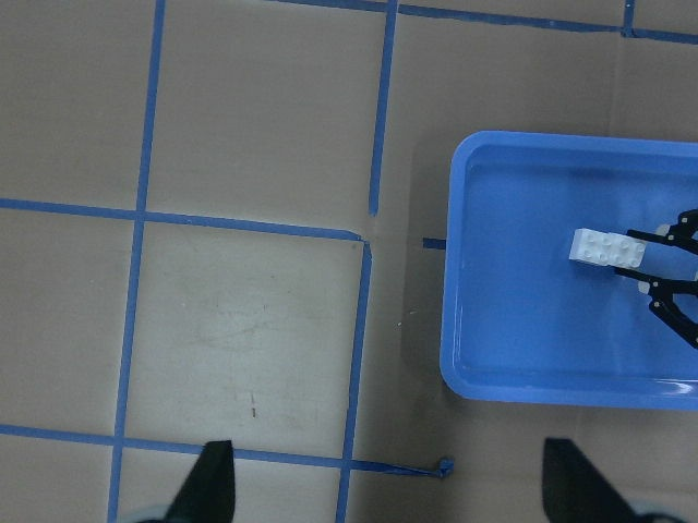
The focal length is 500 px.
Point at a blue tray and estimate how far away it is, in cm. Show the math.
Location: (541, 327)
Edge pixels: (567, 404), (581, 137)
Apparent size = sqrt((581 - 567)**2 + (404 - 137)**2) = 267 px
Actual size ~ 26.1 cm
Distance from the camera = focal length * actual size / apparent size = 500 * 26.1 / 267 = 48.9 cm
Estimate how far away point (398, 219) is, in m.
0.525
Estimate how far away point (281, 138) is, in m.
0.524
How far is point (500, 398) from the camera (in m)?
0.488
